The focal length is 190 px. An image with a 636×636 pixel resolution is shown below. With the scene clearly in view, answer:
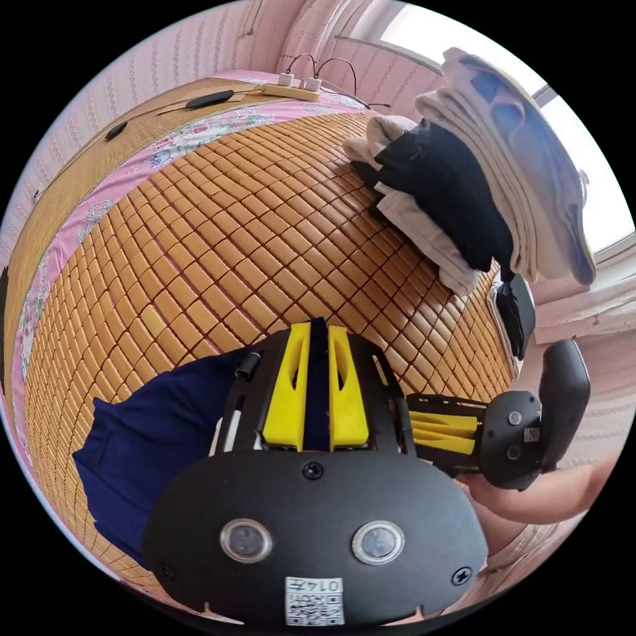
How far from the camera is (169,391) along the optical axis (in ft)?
0.513

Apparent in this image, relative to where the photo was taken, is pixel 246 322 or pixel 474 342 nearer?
pixel 246 322

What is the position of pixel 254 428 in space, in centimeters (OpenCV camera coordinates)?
(-2.5, 3.9, 6.1)

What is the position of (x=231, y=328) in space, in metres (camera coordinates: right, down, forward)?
(-0.104, 0.007, 0.200)

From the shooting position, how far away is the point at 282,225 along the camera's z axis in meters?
0.242

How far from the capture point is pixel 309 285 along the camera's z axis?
0.770 feet

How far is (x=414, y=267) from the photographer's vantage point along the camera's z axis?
0.958 feet

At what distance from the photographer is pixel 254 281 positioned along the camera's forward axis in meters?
0.218

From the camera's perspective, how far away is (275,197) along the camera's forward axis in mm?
249

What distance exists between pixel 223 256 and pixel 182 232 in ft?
0.268

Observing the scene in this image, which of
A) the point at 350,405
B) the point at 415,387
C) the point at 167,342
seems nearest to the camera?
the point at 350,405

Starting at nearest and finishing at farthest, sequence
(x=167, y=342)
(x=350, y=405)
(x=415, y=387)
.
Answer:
(x=350, y=405) → (x=167, y=342) → (x=415, y=387)

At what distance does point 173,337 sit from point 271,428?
0.641ft

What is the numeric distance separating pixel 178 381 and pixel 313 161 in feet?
1.415

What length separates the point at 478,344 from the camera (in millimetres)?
325

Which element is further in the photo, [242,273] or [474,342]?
[474,342]

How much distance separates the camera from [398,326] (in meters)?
0.260

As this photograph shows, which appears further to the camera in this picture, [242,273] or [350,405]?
[242,273]

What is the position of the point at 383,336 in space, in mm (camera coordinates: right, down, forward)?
(85, 19, 250)

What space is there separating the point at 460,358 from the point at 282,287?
34.3 cm

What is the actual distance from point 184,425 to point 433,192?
0.444m

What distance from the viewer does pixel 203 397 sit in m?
0.169
